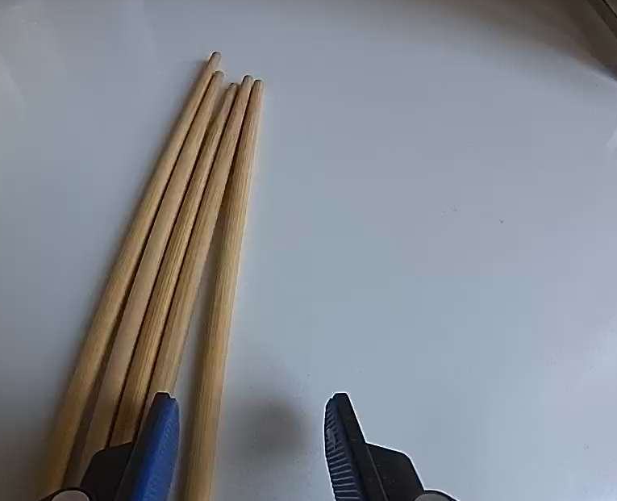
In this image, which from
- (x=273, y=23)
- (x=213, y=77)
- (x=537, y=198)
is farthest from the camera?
(x=273, y=23)

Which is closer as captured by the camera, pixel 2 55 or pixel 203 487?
pixel 203 487

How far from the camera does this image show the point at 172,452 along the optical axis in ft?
0.362

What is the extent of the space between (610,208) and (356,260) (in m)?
0.111

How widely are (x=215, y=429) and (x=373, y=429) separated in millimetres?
44

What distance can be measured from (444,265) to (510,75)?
11.9cm

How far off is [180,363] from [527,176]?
14.5 cm

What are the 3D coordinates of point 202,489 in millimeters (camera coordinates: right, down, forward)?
(-27, 62, 117)

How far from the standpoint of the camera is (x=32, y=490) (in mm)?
116

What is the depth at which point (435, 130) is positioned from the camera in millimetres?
193

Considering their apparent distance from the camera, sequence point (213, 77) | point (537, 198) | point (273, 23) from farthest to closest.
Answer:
point (273, 23)
point (213, 77)
point (537, 198)

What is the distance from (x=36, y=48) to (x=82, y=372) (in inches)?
7.97

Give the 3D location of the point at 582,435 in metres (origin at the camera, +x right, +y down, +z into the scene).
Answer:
(0.086, 0.054, 0.128)

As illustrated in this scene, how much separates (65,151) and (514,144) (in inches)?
7.31

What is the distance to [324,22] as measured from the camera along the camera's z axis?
0.234 meters

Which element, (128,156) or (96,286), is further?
(128,156)

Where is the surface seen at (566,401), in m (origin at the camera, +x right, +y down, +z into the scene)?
(0.082, 0.044, 0.134)

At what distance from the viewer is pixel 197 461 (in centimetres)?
12.1

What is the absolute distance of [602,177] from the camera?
183 millimetres

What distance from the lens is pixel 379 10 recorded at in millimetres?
242

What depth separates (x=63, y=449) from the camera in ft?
0.395

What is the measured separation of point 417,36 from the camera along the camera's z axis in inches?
9.02

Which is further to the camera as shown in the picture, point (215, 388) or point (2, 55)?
point (2, 55)
